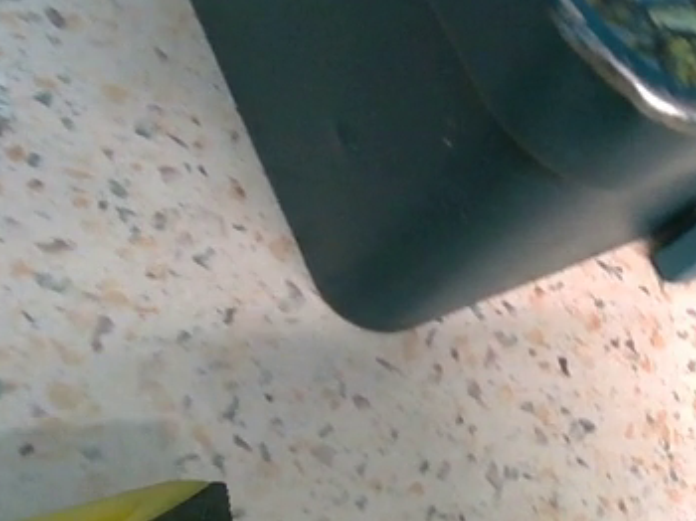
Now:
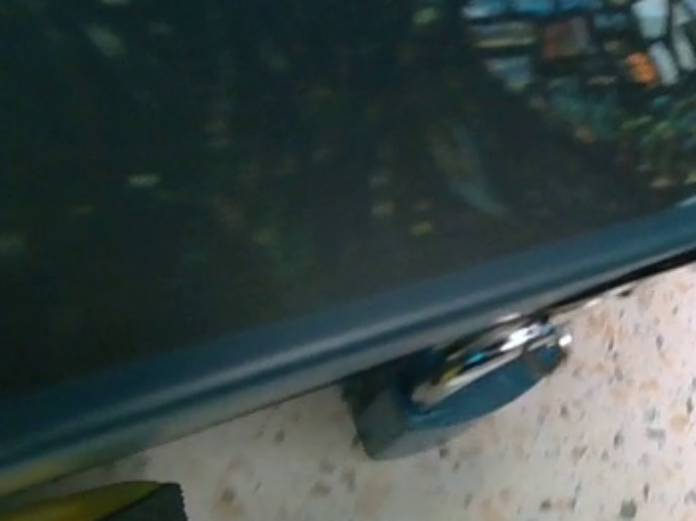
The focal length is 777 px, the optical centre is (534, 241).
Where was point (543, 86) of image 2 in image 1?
moved
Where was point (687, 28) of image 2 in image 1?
moved
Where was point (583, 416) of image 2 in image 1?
[640, 513]
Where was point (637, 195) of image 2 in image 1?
moved
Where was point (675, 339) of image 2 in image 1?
out of view
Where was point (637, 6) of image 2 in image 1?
moved
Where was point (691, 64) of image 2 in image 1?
moved
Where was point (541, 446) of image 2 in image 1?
out of view
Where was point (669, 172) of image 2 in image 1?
moved
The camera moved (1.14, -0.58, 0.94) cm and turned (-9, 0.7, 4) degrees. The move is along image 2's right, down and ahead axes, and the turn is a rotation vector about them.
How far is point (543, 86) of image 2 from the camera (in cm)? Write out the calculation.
Match in image 1: it moved, so can't triangulate
Depth by eye ≈ 6.0 cm
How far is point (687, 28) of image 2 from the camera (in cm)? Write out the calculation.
Match in image 1: it moved, so can't triangulate
Depth by eye ≈ 7.0 cm
